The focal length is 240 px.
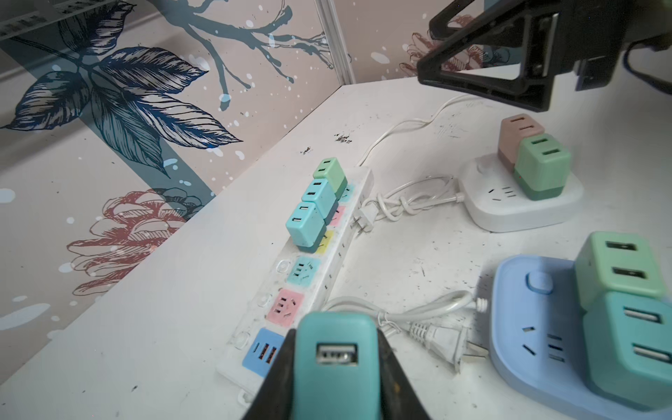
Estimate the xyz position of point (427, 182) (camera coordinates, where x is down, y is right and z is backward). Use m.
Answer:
(-0.030, 0.138, -0.349)

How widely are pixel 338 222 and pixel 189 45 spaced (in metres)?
0.515

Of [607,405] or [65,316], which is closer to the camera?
[607,405]

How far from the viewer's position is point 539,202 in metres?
0.230

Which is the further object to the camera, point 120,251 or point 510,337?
point 120,251

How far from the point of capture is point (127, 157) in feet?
1.559

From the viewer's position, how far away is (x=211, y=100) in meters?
0.566

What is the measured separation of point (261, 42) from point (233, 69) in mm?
109

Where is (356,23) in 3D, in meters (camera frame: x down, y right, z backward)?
(-0.500, 0.064, -0.697)

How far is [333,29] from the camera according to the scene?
740 millimetres

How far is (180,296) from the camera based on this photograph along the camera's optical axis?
1.207ft

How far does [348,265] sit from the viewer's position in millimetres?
299

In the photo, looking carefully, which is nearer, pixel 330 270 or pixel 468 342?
pixel 468 342

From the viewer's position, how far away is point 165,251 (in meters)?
0.477

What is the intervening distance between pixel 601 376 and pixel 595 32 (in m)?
0.172

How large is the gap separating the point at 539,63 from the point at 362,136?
1.279ft

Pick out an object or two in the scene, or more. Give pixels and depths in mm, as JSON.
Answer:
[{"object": "teal plug", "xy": [334, 324], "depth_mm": 73}, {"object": "white square socket block", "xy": [509, 214], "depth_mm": 238}]

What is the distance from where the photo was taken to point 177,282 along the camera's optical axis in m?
0.396
